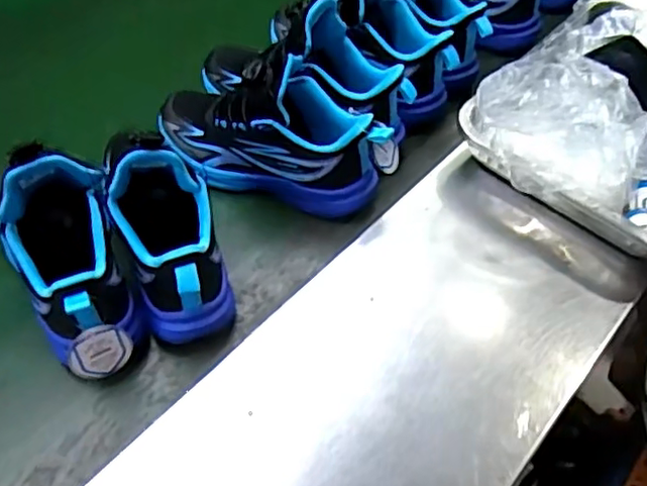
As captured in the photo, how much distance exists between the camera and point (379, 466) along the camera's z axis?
48.3 centimetres

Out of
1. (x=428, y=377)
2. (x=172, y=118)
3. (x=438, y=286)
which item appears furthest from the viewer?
(x=172, y=118)

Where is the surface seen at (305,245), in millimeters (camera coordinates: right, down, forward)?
(-18, 2, 636)

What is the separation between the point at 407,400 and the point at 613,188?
0.905ft

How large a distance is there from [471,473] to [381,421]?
7.9 centimetres

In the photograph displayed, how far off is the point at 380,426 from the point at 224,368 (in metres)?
0.14

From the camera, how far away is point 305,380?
522mm

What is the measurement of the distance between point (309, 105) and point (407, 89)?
9.8cm

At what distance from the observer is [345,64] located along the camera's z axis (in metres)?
0.69

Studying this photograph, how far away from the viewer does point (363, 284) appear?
58.1cm

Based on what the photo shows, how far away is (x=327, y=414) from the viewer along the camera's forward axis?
50.5 centimetres

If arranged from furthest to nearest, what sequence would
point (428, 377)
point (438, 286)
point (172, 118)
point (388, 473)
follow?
1. point (172, 118)
2. point (438, 286)
3. point (428, 377)
4. point (388, 473)

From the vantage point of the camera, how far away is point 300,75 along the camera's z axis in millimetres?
637

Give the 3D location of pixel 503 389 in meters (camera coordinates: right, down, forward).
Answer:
(0.150, 0.122, 0.525)

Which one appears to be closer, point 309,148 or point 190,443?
point 190,443

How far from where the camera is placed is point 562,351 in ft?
1.81

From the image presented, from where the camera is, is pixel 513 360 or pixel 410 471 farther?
pixel 513 360

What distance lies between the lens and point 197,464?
47.6 cm

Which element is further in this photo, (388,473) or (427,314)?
(427,314)

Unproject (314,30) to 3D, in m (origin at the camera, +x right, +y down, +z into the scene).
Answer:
(-0.009, -0.219, 0.675)

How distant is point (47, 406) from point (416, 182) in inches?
16.09

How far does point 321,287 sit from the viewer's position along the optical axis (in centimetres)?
57.9

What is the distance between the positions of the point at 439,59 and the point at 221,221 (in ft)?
0.95
